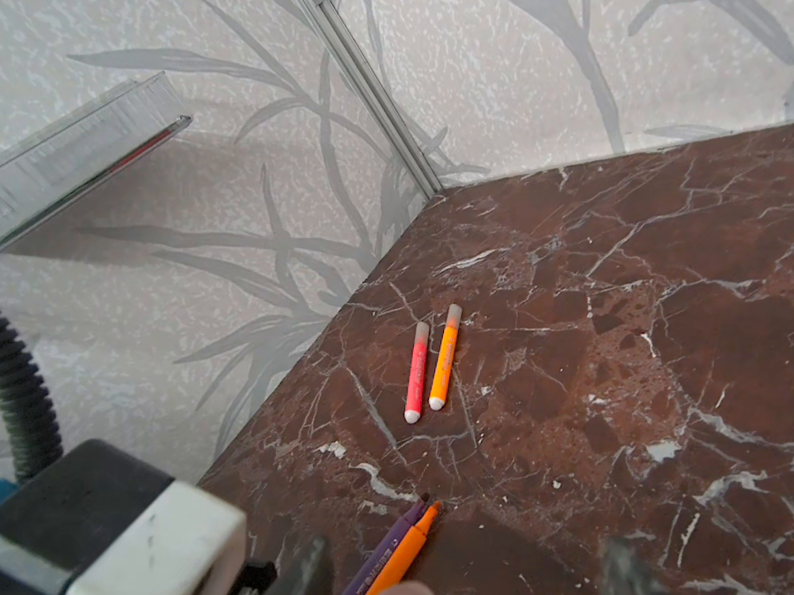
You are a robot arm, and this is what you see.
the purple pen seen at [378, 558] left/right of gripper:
left
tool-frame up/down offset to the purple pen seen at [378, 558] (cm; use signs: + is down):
24.9
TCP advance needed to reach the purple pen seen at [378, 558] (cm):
17.5
